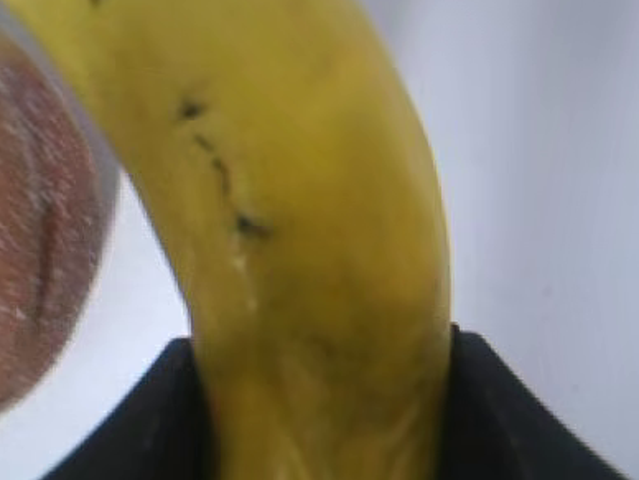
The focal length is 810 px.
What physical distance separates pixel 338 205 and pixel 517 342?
0.175m

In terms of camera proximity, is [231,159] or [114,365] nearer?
[231,159]

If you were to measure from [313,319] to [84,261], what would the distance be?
0.410ft

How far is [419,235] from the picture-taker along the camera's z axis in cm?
9.8

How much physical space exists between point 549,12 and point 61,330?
0.506 feet

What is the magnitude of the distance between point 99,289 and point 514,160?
0.424 ft

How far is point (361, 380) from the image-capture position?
9.8 cm

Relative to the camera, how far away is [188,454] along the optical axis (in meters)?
0.100

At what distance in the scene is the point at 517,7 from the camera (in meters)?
0.218

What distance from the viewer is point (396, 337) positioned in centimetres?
9.8

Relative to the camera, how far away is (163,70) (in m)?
0.091

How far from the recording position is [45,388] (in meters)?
0.255

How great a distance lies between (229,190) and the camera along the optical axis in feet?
0.302

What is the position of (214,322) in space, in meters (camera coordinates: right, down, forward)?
(-0.013, 0.010, 0.099)

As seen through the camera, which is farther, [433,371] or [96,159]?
[96,159]

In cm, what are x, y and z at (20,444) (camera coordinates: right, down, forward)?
(-9.5, 6.5, 26.1)

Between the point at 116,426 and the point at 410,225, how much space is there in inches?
1.61

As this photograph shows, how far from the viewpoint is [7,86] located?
18.4 centimetres

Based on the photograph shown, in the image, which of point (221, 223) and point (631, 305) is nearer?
point (221, 223)

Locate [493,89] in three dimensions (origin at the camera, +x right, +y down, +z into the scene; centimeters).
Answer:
(4.9, -4.2, 22.6)
